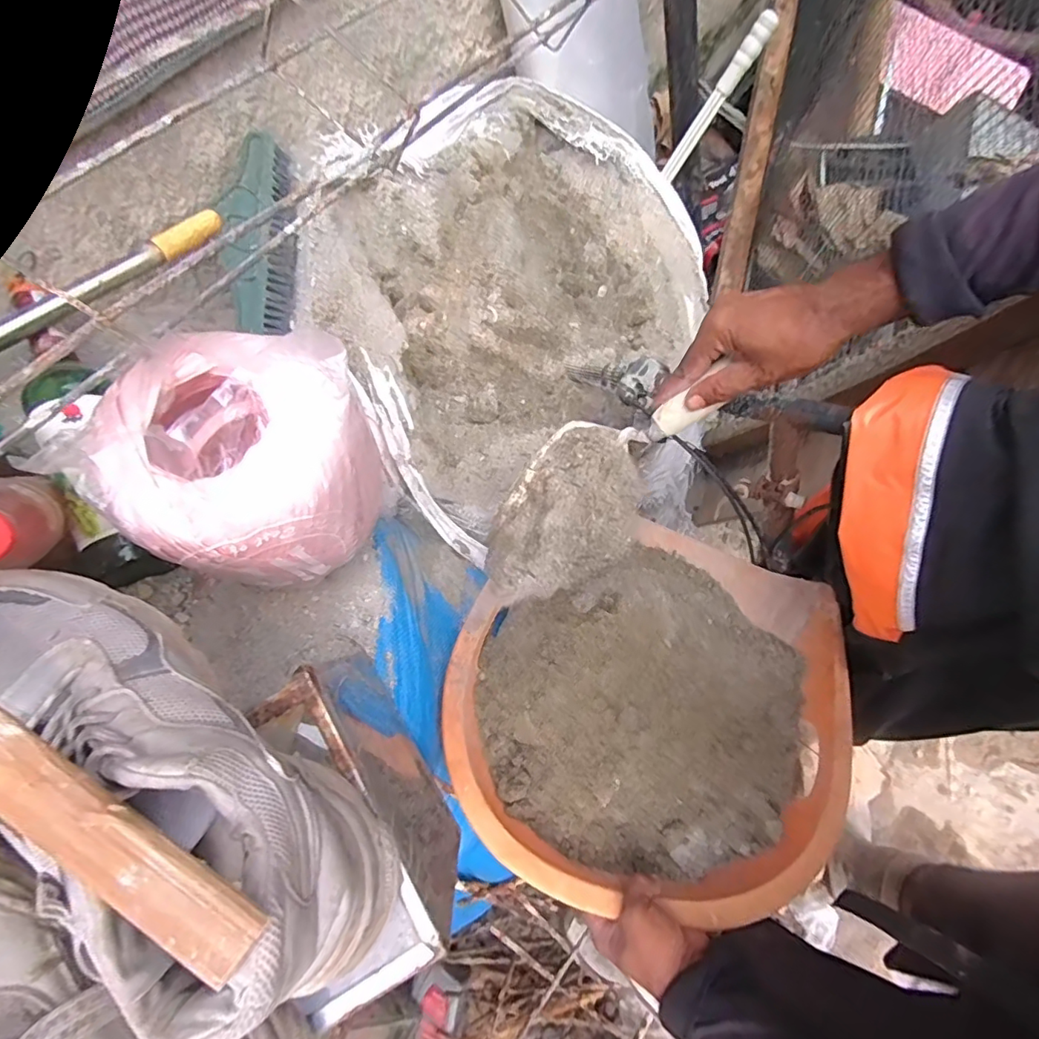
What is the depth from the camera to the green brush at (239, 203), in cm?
55.9
